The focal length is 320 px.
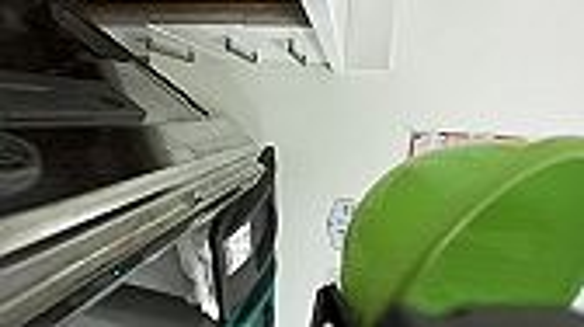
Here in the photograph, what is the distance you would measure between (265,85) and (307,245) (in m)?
0.664

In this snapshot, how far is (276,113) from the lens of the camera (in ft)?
4.024

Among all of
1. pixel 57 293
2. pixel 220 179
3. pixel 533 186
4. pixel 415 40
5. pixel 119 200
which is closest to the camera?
pixel 533 186

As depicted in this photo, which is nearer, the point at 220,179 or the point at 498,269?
the point at 498,269

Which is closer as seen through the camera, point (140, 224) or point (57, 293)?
point (57, 293)

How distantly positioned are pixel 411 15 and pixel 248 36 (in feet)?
2.123

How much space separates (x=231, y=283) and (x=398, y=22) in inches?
39.69

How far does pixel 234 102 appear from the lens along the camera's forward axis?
124.5 cm

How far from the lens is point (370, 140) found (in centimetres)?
119.2

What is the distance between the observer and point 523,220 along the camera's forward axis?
0.156m

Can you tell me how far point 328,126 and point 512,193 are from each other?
1064 millimetres

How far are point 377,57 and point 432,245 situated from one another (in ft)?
3.744

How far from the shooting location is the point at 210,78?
1.242 metres

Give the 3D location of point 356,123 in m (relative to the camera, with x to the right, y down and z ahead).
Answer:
(0.242, -0.151, 1.189)

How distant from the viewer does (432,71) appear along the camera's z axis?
44.15 inches

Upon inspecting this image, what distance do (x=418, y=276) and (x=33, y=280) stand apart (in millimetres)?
244

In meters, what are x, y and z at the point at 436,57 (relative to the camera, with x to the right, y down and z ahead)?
(0.508, -0.374, 1.112)

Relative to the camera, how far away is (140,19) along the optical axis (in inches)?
28.47

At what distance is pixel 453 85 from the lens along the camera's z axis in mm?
1119

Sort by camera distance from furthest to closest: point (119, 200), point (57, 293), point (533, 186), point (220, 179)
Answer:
point (220, 179), point (119, 200), point (57, 293), point (533, 186)

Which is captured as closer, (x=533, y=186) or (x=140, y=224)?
(x=533, y=186)

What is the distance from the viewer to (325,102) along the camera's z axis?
1.194m

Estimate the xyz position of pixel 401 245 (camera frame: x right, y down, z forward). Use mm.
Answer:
(36, 27, 104)
